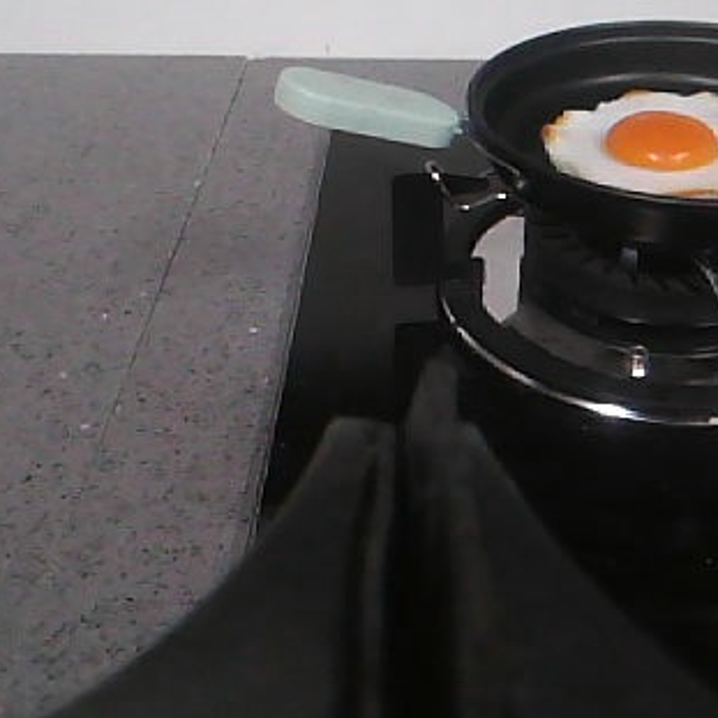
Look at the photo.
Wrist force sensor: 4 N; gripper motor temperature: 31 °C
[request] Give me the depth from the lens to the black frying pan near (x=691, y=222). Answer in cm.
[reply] 36.5 cm
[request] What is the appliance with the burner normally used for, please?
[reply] Cooking or heating food.
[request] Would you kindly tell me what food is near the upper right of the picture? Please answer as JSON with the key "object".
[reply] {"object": "fried egg"}
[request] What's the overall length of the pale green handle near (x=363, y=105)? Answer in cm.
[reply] 6.4 cm
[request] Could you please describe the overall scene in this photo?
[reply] The photo shows a kitchen cooktop with a black pan on a burner, holding a fried egg with an orange yolk. A speckled grey countertop lies to the left. The dark jaws of a gripper reach in from the bottom edge.
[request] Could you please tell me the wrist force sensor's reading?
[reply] 4 N
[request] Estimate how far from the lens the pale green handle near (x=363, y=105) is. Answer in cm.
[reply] 36.8 cm
